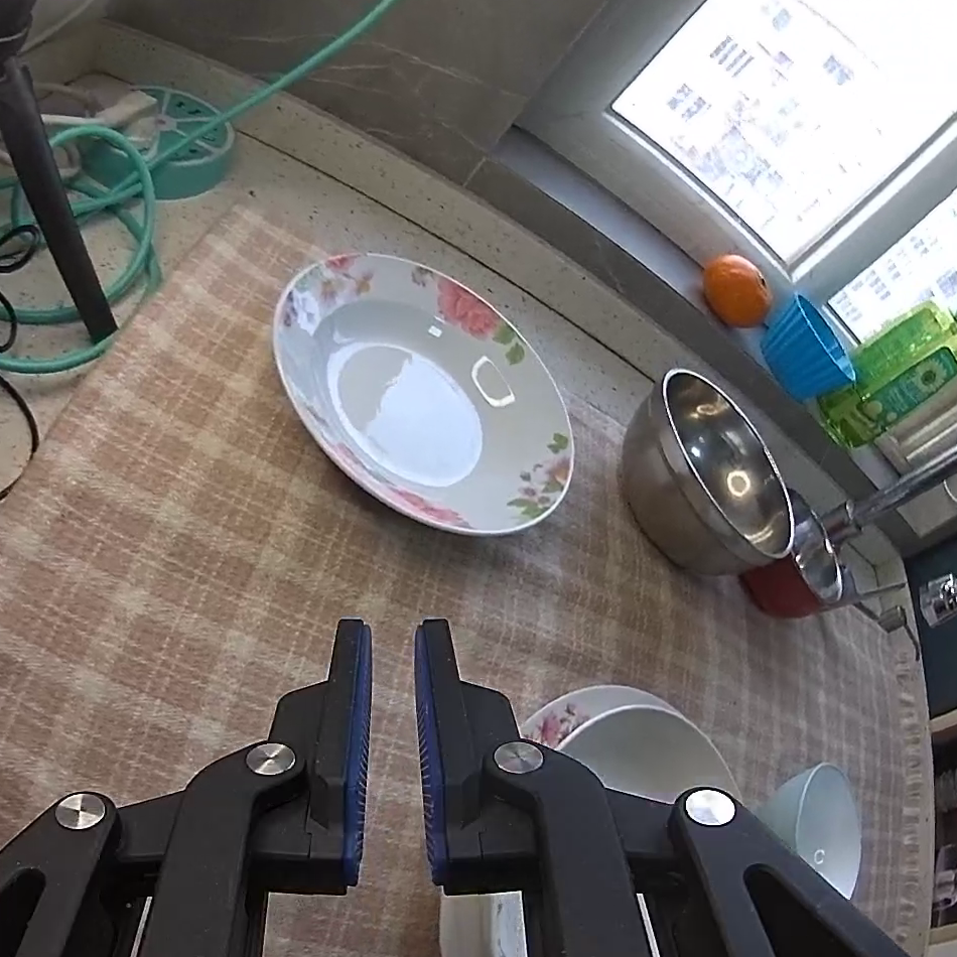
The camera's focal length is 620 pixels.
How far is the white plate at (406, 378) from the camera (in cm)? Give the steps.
Real span ≈ 17.8 cm
Edge pixels: (294, 277), (552, 510)
Apparent span = √((552 - 294)² + (510 - 277)²) = 348 px
Depth = focal length × real span / apparent span = 620 × 17.8 / 348 = 31.7 cm
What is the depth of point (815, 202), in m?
0.521
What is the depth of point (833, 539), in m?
0.478
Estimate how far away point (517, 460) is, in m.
0.340
